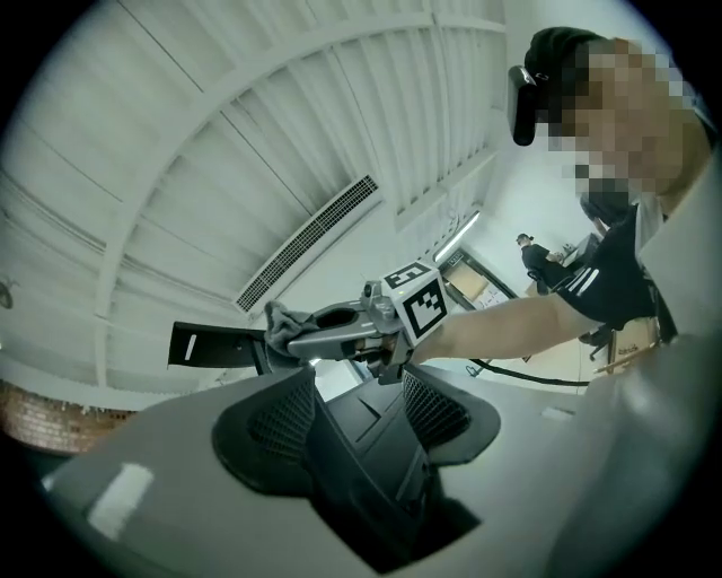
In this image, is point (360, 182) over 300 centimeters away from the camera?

no

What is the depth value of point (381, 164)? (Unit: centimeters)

about 133.2 centimeters

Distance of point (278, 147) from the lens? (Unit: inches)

about 32.1 inches

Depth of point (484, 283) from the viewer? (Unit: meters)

about 3.204 meters

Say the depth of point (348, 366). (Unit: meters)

about 3.560 meters

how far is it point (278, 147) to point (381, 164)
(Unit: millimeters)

about 900 millimeters

